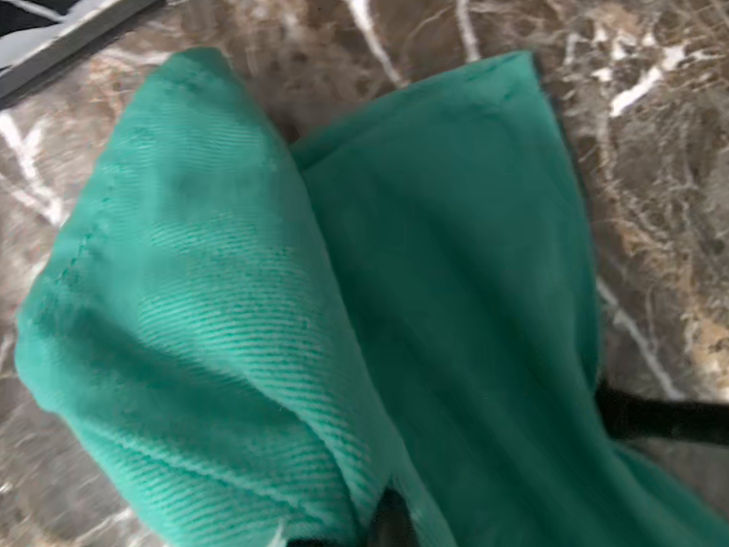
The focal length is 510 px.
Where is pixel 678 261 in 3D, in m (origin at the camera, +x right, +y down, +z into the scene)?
(0.135, -0.006, 0.217)

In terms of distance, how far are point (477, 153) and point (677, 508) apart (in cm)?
16.2

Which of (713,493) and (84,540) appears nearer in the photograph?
(713,493)

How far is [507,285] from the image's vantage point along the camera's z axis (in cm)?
21.1

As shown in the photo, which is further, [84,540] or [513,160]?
[84,540]

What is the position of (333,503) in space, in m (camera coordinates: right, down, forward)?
(-0.005, 0.036, 0.089)

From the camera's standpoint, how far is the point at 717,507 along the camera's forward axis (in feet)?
0.740

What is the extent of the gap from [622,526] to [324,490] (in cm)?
18.0

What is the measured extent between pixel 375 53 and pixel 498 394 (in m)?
0.148

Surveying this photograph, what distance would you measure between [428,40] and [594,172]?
91 mm

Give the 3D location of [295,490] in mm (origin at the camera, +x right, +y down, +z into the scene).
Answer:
(-12, 34, 89)

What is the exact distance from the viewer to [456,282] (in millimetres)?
214

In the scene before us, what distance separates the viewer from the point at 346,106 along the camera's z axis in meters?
0.222

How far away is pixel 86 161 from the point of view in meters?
0.233

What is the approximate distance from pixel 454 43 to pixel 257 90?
0.091 m

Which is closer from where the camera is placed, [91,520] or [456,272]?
[456,272]

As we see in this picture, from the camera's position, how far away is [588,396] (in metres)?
0.208

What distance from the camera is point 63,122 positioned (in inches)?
9.15

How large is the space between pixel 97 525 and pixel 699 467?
27.2 centimetres

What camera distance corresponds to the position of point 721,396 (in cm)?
22.1

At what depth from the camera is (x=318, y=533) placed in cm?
8.5
